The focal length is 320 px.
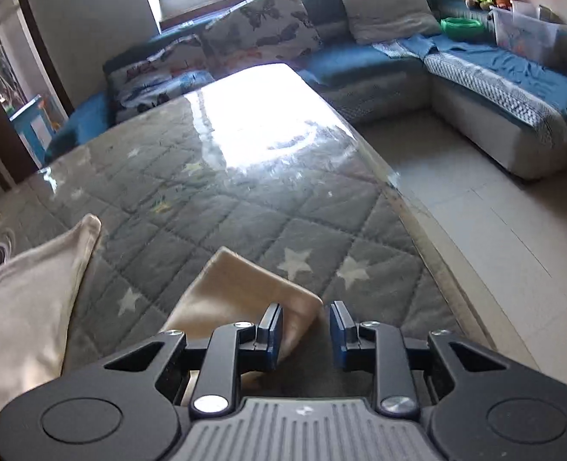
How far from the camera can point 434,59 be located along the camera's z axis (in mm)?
1290

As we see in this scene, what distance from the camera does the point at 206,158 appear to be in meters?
0.340

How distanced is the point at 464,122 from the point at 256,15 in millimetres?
1319

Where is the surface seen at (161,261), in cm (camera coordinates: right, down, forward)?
(-9.8, 2.5, 24.4)

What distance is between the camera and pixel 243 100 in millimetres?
440

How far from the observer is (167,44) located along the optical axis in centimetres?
168.4

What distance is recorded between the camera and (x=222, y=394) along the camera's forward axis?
0.208 feet

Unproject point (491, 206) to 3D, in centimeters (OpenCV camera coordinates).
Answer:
(79.1, -9.6, 103.6)

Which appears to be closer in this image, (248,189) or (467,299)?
(467,299)

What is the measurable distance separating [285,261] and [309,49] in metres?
1.866

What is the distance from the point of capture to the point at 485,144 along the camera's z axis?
116.9 centimetres

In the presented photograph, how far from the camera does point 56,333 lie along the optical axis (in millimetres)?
209

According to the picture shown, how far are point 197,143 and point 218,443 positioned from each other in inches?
14.53

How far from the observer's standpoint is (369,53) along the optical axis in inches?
58.48

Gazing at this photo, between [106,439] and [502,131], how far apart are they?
1405 mm

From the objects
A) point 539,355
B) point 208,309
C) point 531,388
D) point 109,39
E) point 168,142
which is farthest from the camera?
point 109,39

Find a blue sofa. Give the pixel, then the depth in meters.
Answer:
(476, 78), 1.073 meters

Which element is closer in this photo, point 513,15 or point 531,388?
point 531,388
